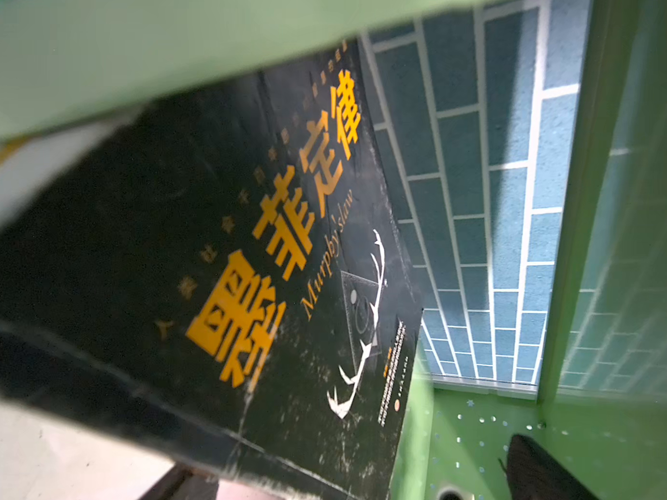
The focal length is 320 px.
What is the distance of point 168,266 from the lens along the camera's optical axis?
68 millimetres

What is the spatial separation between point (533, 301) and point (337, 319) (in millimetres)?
456

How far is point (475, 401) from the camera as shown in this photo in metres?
0.453

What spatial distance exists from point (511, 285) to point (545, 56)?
306 millimetres

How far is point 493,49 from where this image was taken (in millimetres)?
240

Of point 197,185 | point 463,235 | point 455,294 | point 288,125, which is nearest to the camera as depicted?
point 197,185

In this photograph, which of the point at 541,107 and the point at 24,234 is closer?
the point at 24,234

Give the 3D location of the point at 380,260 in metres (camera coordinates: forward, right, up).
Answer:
(0.184, 0.028, -0.006)

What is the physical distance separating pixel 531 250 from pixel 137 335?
436 millimetres

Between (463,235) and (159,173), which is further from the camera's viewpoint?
(463,235)

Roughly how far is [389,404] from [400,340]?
1.47 inches

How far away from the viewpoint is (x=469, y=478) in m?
0.396

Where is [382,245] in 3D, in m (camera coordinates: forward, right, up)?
(0.186, 0.029, 0.002)

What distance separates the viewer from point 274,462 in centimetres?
9.6

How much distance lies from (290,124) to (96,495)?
0.235 m

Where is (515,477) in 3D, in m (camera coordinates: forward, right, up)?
(0.085, 0.052, -0.060)

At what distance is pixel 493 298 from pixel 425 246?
154 mm

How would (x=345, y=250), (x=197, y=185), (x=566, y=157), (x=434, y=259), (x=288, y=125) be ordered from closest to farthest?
(x=197, y=185), (x=288, y=125), (x=345, y=250), (x=566, y=157), (x=434, y=259)

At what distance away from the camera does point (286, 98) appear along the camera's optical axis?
105 millimetres

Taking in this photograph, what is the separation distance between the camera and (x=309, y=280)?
0.116 m

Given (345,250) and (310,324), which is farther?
(345,250)

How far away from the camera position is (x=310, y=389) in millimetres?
114

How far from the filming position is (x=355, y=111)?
15.2 cm
